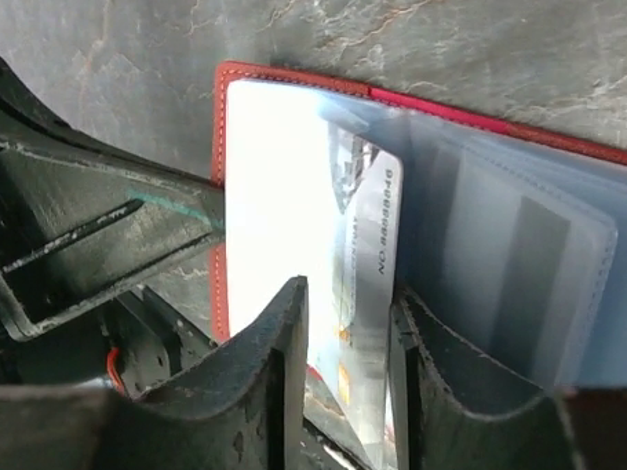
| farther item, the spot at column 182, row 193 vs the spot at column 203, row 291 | the spot at column 203, row 291 |
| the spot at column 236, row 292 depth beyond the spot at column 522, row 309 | 2.9 inches |
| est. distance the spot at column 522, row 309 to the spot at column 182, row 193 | 4.6 inches |
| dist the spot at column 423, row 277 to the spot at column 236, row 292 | 3.0 inches |
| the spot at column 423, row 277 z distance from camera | 5.4 inches |
